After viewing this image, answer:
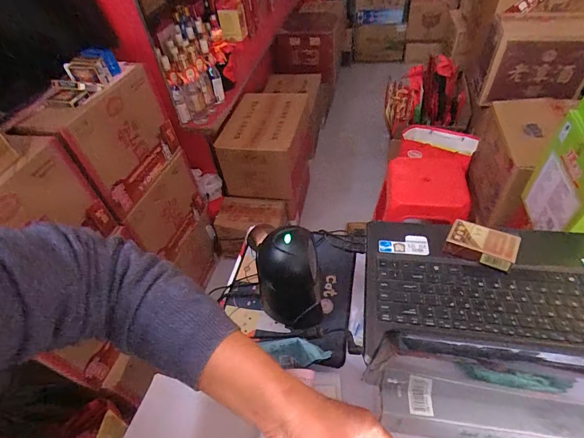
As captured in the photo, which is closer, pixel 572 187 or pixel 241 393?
pixel 241 393

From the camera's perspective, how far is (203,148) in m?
1.465

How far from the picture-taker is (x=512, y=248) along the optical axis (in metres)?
0.472

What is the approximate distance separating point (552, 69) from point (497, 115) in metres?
0.299

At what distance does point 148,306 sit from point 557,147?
91.6 cm

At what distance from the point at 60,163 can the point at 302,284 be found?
68.2 cm

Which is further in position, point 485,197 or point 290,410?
point 485,197

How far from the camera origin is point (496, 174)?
1.156 m

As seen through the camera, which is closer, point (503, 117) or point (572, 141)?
point (572, 141)

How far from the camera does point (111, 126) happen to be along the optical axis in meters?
0.988

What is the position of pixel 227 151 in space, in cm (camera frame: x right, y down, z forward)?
(-26.2, -27.7, 138.6)

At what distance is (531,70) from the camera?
4.126ft

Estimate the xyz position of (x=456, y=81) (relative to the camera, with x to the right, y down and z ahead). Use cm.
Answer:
(86.4, -72.5, 178.0)

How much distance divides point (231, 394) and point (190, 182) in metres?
1.171

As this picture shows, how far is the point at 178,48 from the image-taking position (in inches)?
50.68

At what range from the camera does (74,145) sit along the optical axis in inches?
31.83

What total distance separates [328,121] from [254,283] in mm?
1937

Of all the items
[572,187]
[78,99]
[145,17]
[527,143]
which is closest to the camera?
[572,187]

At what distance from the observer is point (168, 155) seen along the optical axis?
1.196 metres

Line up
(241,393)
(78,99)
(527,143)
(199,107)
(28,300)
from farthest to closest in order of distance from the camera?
(199,107), (527,143), (78,99), (241,393), (28,300)

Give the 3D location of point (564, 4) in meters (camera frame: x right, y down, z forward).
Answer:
(1.029, -0.811, 1.279)

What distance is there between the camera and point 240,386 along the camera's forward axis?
0.260 m

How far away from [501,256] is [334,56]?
2.163 metres
